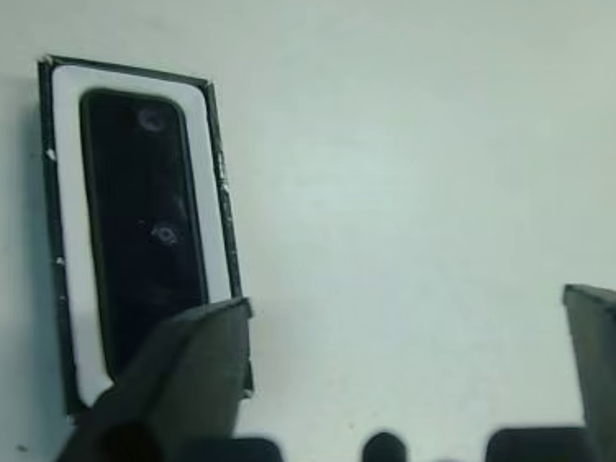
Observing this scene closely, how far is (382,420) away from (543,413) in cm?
9.2

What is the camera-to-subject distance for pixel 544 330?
0.772 ft

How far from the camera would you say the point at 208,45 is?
0.717ft

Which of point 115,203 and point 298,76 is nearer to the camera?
point 115,203

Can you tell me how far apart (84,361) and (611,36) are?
1.273ft

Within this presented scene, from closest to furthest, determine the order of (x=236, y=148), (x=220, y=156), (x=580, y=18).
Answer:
1. (x=220, y=156)
2. (x=236, y=148)
3. (x=580, y=18)

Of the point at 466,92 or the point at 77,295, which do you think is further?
the point at 466,92

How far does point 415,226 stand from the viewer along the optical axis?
0.228m

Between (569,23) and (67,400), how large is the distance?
357 mm

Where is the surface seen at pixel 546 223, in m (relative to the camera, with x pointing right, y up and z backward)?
(0.133, 0.006, -0.262)

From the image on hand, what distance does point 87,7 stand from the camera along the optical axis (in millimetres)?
204

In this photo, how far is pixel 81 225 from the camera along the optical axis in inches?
6.04

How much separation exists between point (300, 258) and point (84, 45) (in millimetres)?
103

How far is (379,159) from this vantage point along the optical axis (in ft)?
0.764

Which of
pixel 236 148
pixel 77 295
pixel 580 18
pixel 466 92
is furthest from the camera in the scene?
pixel 580 18

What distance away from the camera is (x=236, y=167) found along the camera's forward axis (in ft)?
0.672

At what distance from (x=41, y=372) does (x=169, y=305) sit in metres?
0.043

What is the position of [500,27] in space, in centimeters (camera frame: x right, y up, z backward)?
(11.4, 12.0, -29.8)

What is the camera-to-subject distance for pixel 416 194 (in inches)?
9.23

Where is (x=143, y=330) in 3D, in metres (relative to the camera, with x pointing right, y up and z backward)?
(-0.047, -0.029, -0.148)

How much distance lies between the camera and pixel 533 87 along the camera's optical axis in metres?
0.294

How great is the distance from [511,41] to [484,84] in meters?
0.044

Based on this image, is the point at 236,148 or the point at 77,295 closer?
the point at 77,295
